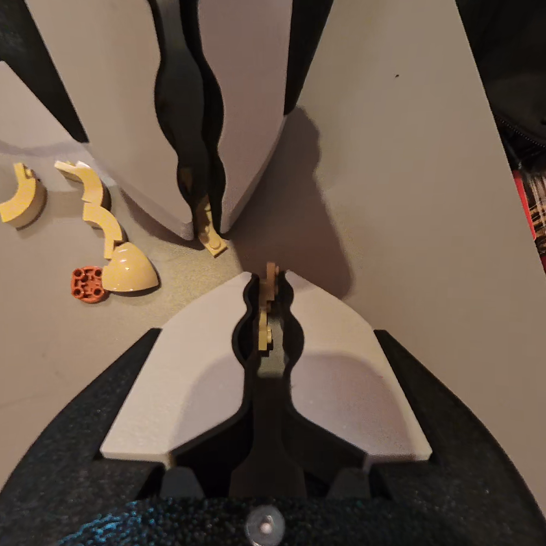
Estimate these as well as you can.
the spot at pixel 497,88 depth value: 24.3 centimeters
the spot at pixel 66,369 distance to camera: 13.1 centimeters
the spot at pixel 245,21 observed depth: 9.5 centimeters
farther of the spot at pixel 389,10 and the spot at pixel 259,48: the spot at pixel 389,10
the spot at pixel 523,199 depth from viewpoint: 23.9 centimeters
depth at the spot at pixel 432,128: 17.9 centimeters
